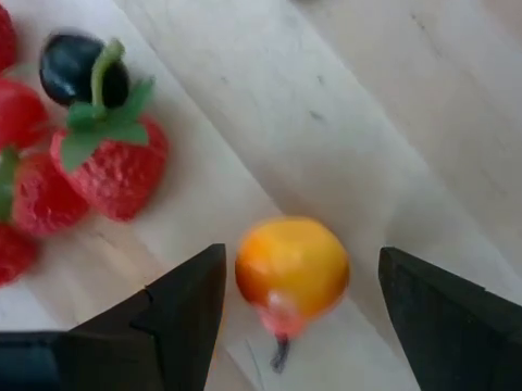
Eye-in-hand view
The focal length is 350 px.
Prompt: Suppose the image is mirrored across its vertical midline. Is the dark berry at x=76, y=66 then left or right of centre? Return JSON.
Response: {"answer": "right"}

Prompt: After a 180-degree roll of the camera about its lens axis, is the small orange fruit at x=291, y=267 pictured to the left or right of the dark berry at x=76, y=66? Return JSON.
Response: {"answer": "left"}

